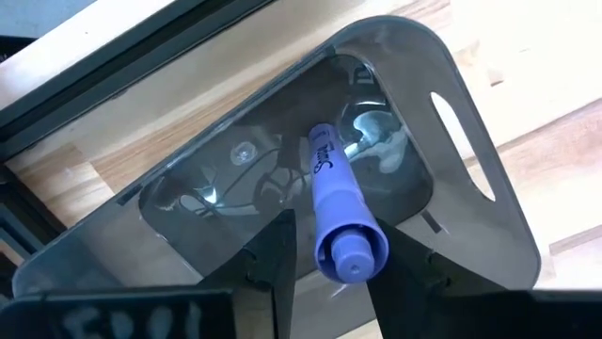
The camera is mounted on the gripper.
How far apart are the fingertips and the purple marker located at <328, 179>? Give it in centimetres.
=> ~1.7 centimetres
